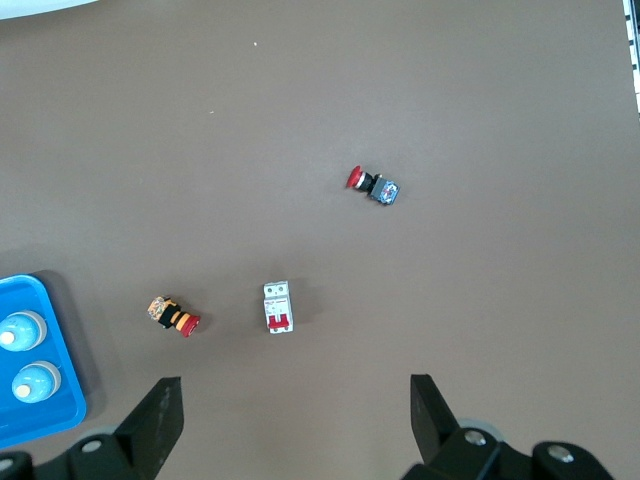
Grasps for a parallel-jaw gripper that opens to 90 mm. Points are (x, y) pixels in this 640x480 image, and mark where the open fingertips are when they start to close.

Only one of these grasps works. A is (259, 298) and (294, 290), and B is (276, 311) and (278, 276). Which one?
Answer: A

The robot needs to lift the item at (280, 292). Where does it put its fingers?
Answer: [[260, 309], [296, 304]]

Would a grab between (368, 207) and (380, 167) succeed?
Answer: Yes

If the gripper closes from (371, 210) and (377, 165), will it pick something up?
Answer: Yes

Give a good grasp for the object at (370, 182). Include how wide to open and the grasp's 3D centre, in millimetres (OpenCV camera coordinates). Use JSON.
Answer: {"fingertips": [[364, 201], [380, 170]], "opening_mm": 56, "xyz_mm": [82, -90, 632]}

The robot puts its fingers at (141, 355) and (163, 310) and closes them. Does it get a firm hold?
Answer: No

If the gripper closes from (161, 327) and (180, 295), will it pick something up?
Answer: Yes

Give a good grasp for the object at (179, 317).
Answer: [[164, 336], [185, 289]]

